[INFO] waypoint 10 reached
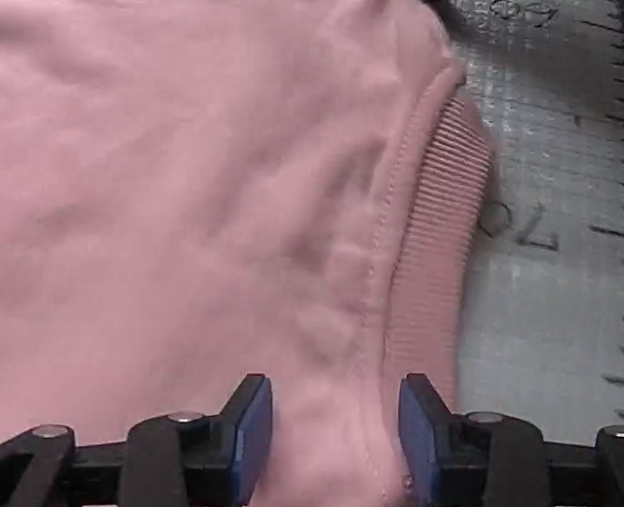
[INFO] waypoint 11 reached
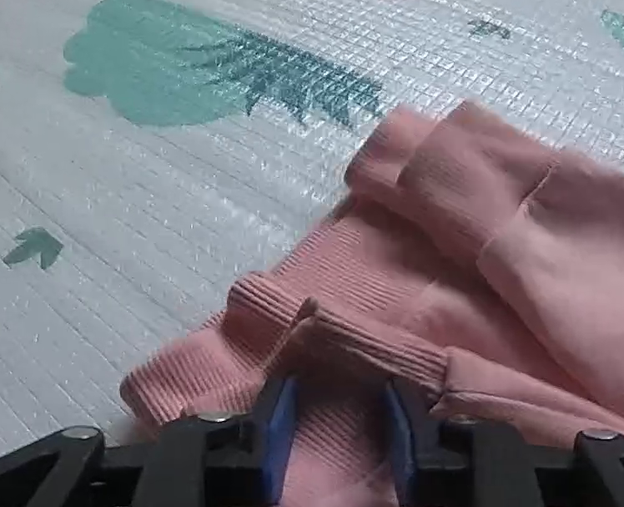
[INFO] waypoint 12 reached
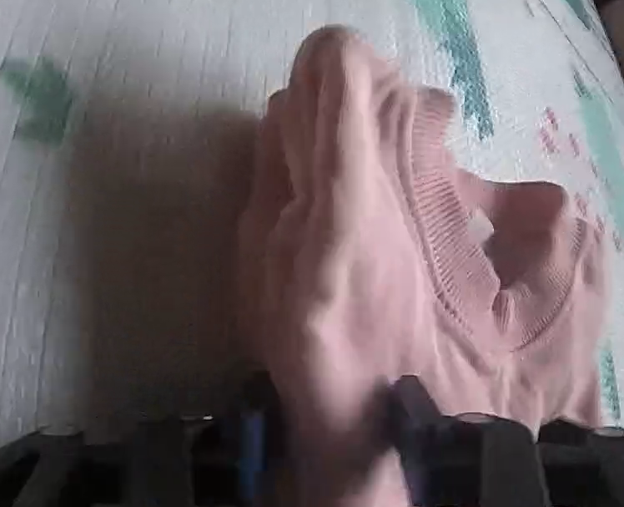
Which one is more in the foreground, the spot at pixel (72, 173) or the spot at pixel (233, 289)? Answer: spot at pixel (72, 173)
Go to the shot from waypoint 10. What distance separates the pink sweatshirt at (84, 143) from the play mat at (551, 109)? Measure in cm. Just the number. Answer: 16.8
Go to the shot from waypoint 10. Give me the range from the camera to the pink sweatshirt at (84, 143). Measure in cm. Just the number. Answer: 20.6
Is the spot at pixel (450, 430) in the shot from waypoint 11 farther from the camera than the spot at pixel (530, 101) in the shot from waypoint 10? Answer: No
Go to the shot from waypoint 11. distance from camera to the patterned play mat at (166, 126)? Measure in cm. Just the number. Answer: 27.8
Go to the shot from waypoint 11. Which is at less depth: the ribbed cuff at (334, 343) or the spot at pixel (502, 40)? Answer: ribbed cuff at (334, 343)
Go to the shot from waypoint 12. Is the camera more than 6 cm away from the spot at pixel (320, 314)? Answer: Yes
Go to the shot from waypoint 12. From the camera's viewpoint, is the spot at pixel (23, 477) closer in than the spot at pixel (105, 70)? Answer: Yes
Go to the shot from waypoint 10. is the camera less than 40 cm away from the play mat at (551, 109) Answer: Yes
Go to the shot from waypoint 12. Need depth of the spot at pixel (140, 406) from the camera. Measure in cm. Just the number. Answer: 14.3
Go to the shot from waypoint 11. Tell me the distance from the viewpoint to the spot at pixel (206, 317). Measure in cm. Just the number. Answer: 21.0
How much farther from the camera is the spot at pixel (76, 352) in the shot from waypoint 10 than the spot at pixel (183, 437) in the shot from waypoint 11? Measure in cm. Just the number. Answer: 8.0
